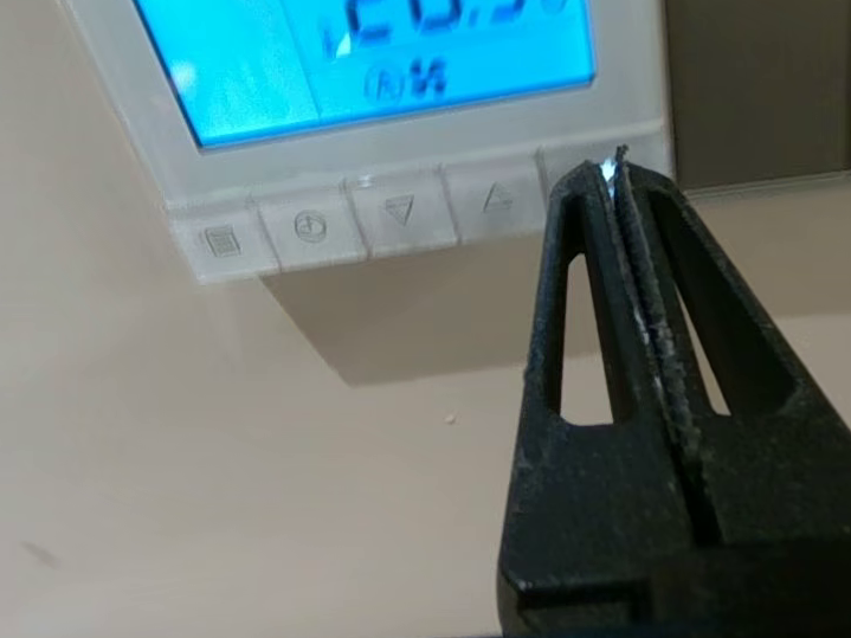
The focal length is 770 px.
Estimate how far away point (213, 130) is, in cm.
11.6
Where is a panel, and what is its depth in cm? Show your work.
Location: (107, 39)
Endpoints: (84, 42), (662, 5)
Span in pixels = sqrt((662 - 84)^2 + (42 - 5)^2) = 579 px
Actual span: about 8.2 cm
Distance = focal length * actual span / span in pixels = 770 * 8.2 / 579 = 10.9 cm
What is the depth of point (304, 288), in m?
0.152
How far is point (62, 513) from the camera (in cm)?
18.8
